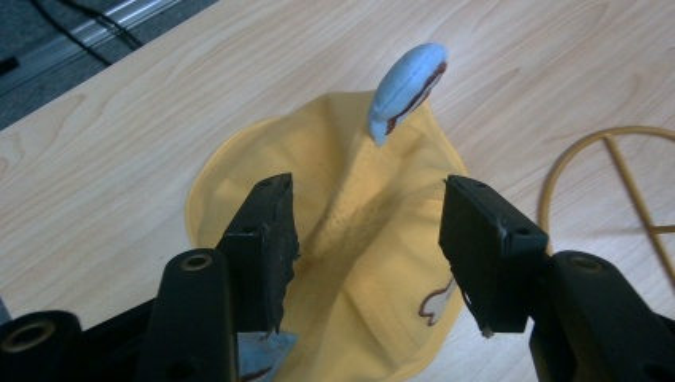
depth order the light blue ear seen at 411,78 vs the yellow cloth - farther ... yellow cloth
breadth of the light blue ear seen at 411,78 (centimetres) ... 1.6
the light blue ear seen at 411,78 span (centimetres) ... 3.6
